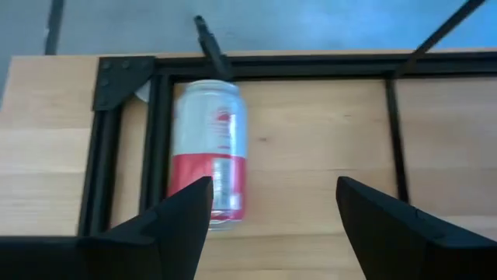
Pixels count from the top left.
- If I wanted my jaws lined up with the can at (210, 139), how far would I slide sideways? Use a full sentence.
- Compared with the fingertips, the can at (210, 139) sits off to the side by 4.6 cm to the left.
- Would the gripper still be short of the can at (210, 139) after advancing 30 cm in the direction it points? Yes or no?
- no
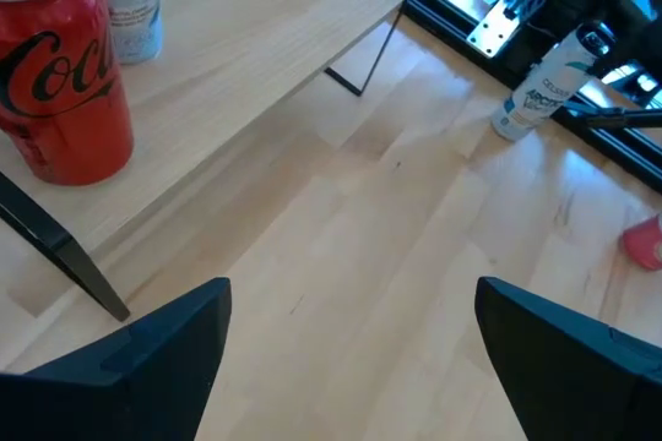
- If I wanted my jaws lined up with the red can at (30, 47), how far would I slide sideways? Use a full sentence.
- Compared with the fingertips, the red can at (30, 47) sits off to the side by 12.0 cm to the left.
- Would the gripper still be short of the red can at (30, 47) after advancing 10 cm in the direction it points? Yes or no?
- no
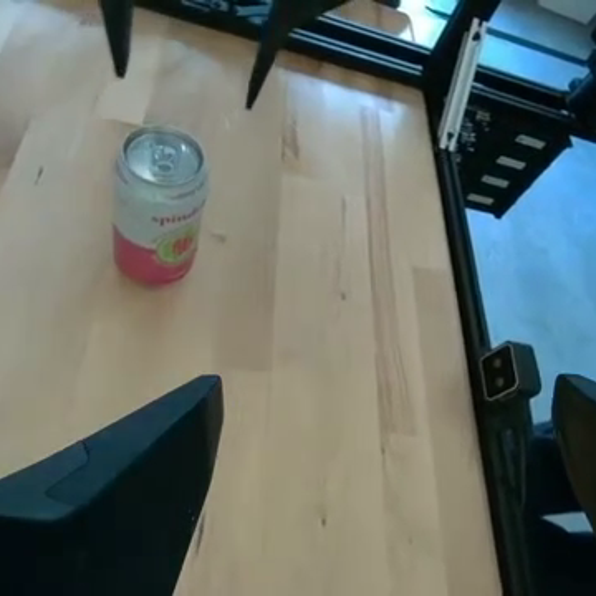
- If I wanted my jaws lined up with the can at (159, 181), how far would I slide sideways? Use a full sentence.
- Compared with the fingertips, the can at (159, 181) sits off to the side by 12.4 cm to the left.
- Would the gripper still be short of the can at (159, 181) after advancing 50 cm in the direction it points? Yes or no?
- no
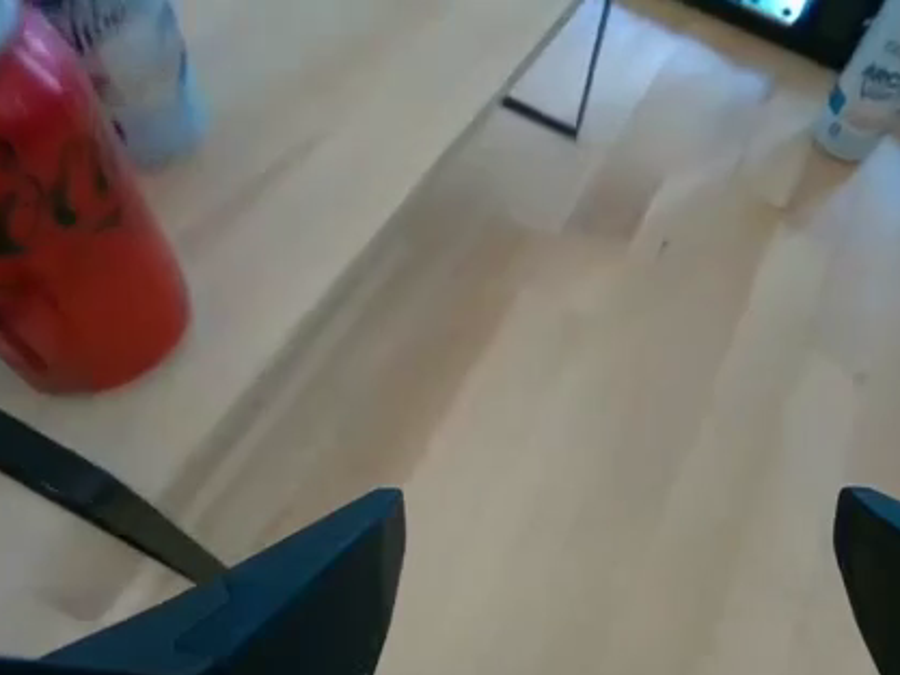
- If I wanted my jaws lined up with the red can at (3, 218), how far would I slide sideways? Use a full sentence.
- Compared with the fingertips, the red can at (3, 218) sits off to the side by 14.1 cm to the left.
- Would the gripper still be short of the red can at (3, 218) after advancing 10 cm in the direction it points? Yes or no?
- no
